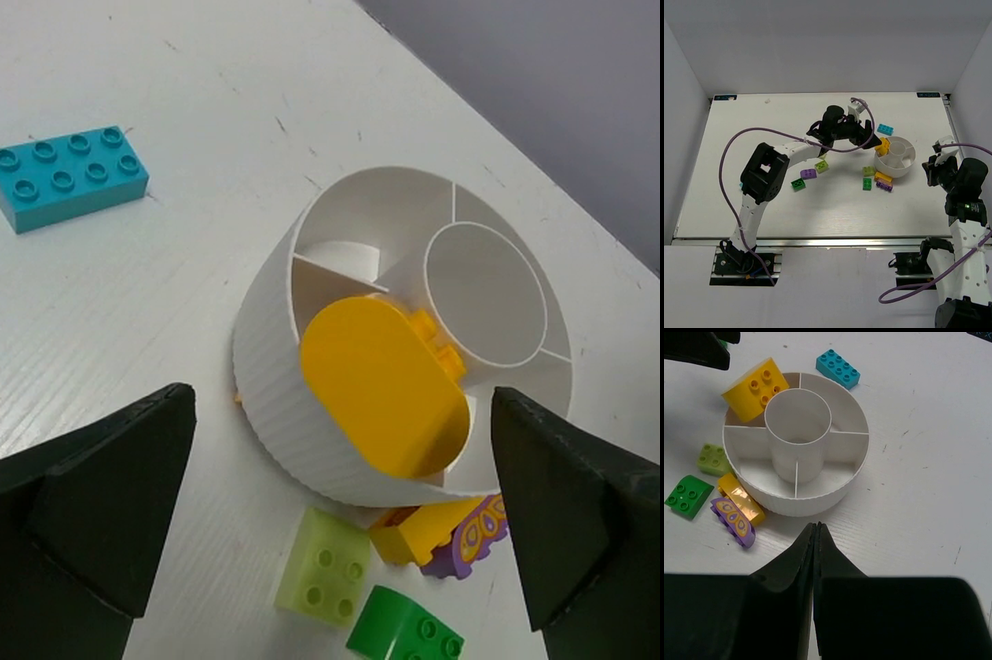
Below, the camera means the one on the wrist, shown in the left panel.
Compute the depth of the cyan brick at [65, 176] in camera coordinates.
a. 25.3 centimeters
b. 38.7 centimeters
a
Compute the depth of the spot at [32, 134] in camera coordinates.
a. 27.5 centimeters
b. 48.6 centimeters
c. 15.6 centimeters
a
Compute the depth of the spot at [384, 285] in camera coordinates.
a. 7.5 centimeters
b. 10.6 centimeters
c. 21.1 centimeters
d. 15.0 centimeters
c
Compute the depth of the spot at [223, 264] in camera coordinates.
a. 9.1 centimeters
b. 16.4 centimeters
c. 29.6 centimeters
c
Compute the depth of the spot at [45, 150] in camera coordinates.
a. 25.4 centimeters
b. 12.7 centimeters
a
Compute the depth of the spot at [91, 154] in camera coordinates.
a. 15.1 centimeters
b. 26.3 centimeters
b
